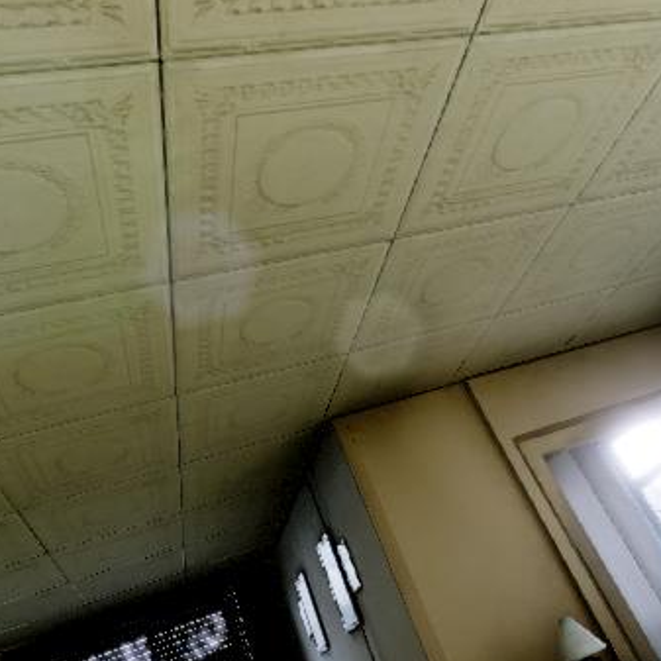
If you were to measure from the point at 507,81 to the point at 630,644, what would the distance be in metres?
3.44

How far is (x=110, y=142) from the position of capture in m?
1.81

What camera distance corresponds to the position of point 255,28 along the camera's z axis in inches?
66.3

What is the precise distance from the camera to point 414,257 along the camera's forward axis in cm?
302

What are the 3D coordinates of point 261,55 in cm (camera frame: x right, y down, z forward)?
(-20, -79, 177)

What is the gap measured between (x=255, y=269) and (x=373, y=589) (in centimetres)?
268

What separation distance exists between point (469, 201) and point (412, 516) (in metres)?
2.21

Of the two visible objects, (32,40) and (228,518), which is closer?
(32,40)

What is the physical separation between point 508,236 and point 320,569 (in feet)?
11.8

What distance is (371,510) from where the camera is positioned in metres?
4.08

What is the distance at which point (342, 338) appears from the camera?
3445mm

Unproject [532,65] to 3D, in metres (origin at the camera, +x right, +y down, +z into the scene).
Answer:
(0.71, -0.94, 2.22)

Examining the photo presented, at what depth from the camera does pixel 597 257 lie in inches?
149

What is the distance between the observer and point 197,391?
3.33 meters

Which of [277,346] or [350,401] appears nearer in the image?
[277,346]

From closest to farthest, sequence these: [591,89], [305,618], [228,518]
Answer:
[591,89] < [228,518] < [305,618]

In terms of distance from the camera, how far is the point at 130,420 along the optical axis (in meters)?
3.34

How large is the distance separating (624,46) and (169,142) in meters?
1.69

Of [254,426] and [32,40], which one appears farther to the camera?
[254,426]

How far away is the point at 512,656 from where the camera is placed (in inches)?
149

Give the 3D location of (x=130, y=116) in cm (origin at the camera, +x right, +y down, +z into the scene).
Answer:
(-58, -62, 177)

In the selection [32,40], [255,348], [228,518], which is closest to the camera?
[32,40]

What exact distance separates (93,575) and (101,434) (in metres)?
2.81
